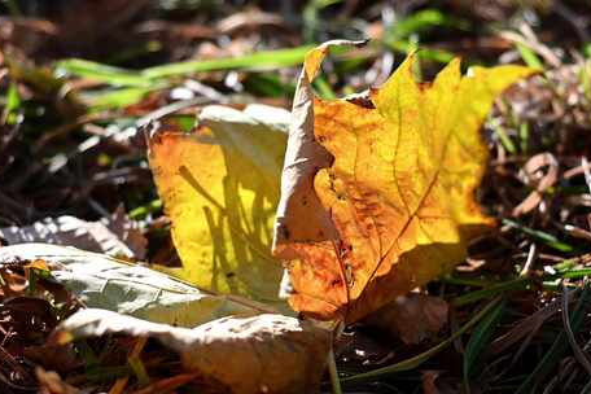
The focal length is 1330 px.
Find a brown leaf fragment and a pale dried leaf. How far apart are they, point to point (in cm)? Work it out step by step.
Brown leaf fragment: pixel (411, 318), depth: about 44.6 cm
Pale dried leaf: pixel (127, 285), depth: about 41.8 cm
Gap in the image plane: about 9.2 cm
Depth gap = 44.6 - 41.8 = 2.8 cm
Total distance = sqrt(gap in the image plane^2 + depth gap^2) = sqrt(9.2^2 + 2.8^2) = 9.6 cm
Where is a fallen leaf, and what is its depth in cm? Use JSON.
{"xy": [382, 184], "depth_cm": 42.9}
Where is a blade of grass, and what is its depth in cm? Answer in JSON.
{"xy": [232, 62], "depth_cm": 64.3}
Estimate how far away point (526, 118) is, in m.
0.563
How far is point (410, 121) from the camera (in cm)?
42.4
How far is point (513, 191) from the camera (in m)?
0.537
